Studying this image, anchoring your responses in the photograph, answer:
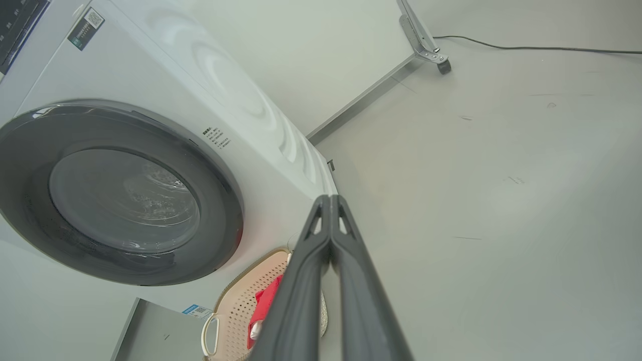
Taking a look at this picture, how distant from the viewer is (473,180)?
0.550m

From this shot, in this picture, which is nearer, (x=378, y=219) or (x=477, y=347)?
(x=477, y=347)

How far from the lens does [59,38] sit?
0.328 m

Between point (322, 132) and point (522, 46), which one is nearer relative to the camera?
point (522, 46)

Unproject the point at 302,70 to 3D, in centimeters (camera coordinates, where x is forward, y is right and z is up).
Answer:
(98.8, -6.7, 52.8)

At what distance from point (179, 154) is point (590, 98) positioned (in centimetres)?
82.7

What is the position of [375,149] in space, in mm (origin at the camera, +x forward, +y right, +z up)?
(877, 199, 186)

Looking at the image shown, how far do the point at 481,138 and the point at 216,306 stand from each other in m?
0.812

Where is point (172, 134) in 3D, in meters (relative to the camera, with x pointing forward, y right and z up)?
(0.413, -0.248, 0.113)

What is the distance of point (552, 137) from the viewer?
0.487 m

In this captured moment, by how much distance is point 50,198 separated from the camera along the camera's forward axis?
0.438 meters

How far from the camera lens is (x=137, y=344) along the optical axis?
1145mm

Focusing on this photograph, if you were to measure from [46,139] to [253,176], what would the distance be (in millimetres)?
331

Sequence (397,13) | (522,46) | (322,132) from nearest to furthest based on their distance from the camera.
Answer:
(522,46), (397,13), (322,132)

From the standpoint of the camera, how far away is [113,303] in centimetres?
114.1

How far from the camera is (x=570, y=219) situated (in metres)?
0.389

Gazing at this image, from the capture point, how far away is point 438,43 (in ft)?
3.475

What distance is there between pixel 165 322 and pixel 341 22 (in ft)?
4.734

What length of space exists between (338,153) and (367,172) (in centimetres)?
24.9

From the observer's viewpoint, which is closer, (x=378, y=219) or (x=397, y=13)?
(x=378, y=219)

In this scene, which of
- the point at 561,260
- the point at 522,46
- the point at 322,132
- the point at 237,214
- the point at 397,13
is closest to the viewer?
the point at 561,260

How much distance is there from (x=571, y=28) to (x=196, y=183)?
3.374 feet

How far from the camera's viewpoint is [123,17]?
13.52 inches
